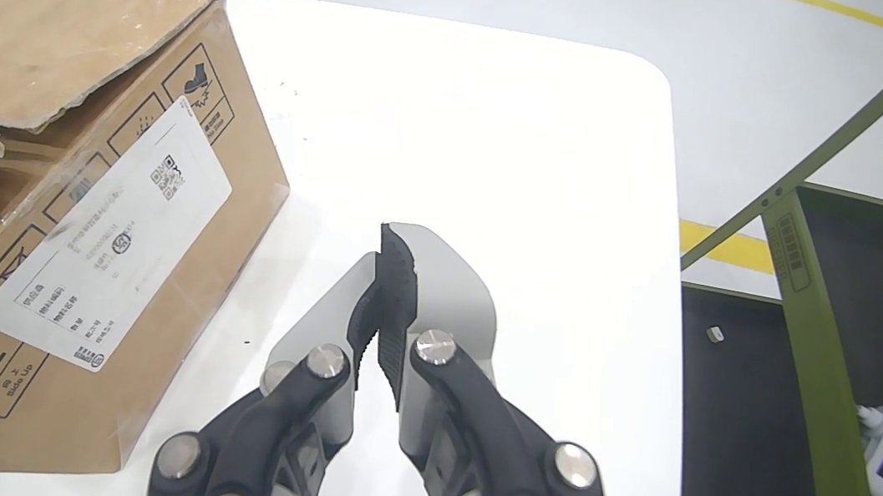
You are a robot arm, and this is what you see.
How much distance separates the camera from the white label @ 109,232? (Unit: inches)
The depth is 7.1 inches.
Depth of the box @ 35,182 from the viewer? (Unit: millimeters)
Somewhere near 147 millimeters.
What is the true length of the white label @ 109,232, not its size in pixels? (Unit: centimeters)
It's about 12.5 centimeters long.
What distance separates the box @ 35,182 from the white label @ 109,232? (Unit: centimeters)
Best guess: 3.9 centimeters.
